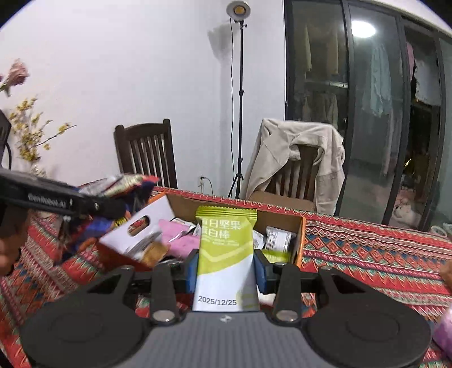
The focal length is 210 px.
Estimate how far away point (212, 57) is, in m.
1.47
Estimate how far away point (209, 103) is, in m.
1.60
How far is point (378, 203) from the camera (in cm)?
195.0
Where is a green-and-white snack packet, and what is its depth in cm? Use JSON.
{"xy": [225, 279], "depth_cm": 11.5}
